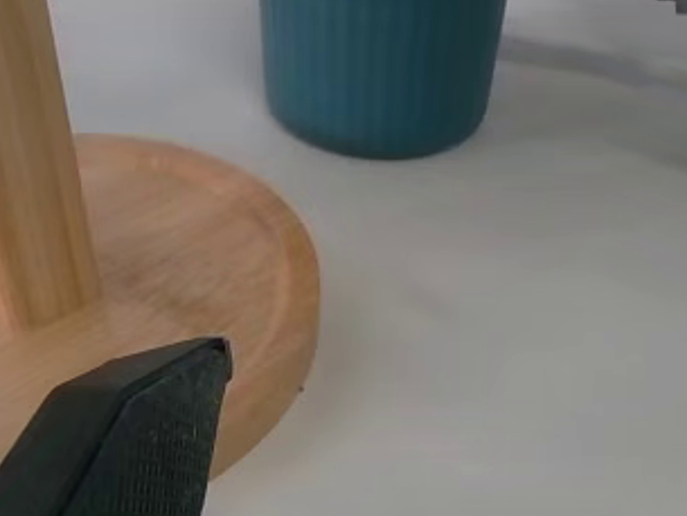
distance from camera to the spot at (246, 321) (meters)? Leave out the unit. 0.215
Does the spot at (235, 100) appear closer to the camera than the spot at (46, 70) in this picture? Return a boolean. False
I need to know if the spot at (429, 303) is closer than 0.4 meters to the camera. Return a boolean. True
